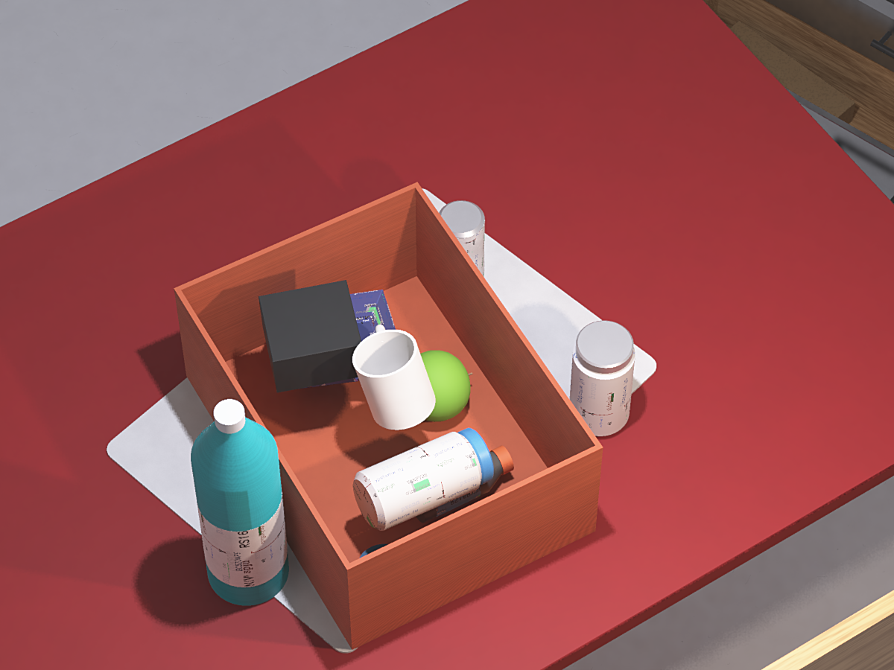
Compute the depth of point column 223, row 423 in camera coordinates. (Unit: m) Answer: roughly 2.62 metres
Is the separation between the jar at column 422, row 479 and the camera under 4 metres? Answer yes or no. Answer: yes
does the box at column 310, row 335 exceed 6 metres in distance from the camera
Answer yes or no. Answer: no
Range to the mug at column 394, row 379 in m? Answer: roughly 2.79 metres
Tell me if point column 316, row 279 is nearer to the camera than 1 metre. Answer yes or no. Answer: no
